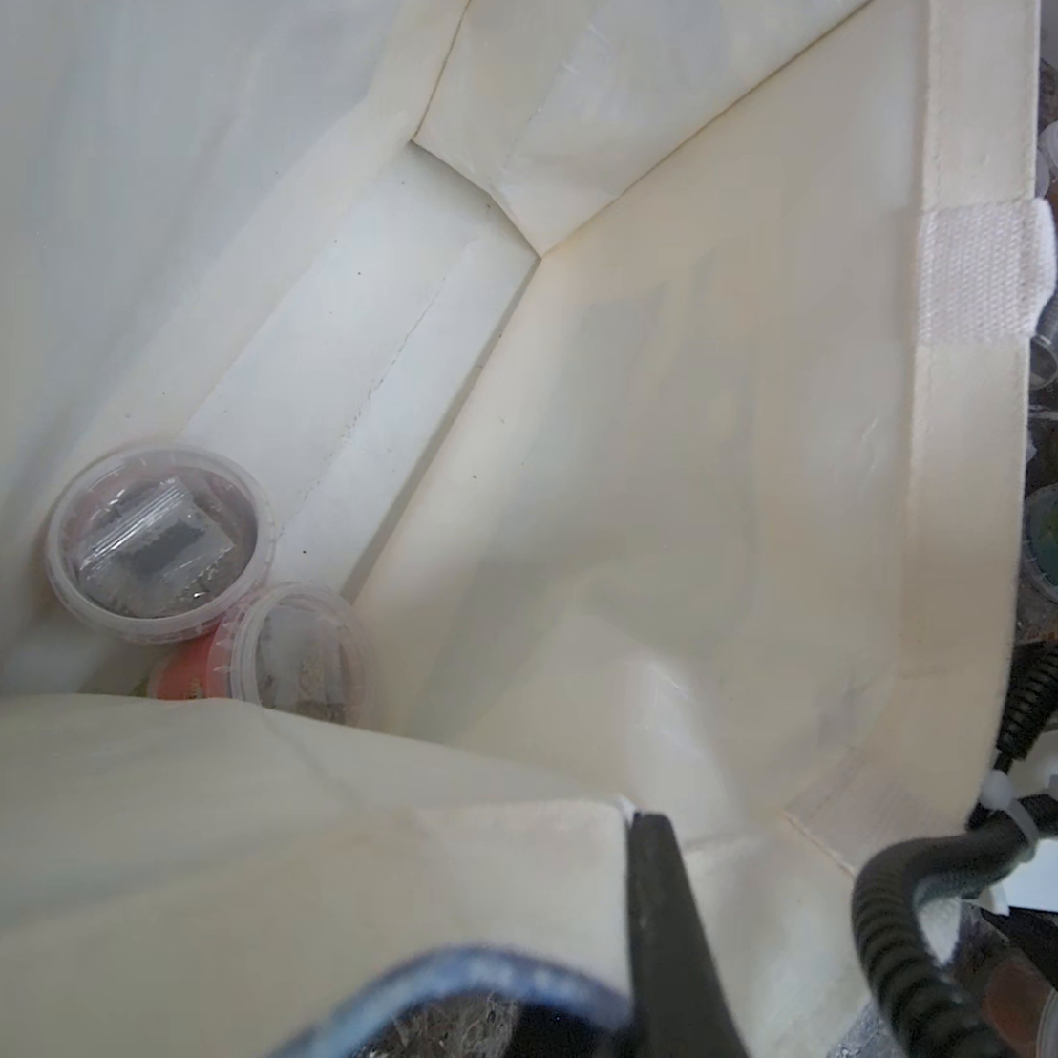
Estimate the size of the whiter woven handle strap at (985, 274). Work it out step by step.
Physical size ~ 3.5 cm
Endpoints: (983, 204), (988, 343)
Size in the image = sqrt((988 - 983)**2 + (343 - 204)**2) = 139 px
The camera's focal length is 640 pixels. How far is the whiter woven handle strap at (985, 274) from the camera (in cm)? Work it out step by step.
Depth = focal length * physical size / size in the image = 640 * 3.5 / 139 = 16.1 cm
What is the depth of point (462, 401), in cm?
34.4
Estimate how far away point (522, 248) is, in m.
0.366
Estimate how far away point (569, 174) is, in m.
0.321
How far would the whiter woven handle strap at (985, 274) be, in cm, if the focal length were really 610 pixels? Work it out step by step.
Depth = focal length * physical size / size in the image = 610 * 3.5 / 139 = 15.4 cm
